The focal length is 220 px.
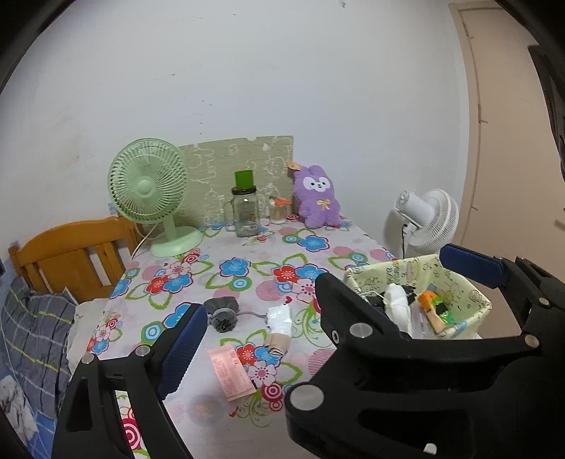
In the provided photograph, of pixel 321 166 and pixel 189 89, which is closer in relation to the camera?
pixel 189 89

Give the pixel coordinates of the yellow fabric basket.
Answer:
(473,299)

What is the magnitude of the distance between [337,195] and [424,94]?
0.690 meters

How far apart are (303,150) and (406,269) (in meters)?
0.544

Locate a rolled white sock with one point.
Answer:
[279, 320]

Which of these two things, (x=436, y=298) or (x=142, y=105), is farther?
(x=142, y=105)

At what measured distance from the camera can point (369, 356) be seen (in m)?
0.052

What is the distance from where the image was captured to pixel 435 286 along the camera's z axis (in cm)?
31.6

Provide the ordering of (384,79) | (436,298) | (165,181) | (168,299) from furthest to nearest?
(384,79), (165,181), (168,299), (436,298)

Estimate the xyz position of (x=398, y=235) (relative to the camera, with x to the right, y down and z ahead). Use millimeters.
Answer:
(569, -59, 982)

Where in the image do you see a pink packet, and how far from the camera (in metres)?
(231,374), 0.249 metres

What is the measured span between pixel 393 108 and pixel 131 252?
115.5cm

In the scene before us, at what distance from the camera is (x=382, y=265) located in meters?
0.304

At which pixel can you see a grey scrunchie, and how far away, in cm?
[222, 314], 31.3 cm

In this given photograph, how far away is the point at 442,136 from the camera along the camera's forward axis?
30.61 inches

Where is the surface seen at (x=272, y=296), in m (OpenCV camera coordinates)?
(-0.023, 0.092, 0.401)

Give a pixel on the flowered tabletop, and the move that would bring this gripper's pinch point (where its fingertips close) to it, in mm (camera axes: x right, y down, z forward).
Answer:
(247, 268), offset (-84, 13, 354)

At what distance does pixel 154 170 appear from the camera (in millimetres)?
402

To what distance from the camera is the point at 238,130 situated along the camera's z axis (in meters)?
0.610

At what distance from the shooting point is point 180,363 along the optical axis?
0.077 m

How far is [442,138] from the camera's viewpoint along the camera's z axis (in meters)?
0.784

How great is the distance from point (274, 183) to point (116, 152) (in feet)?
1.875
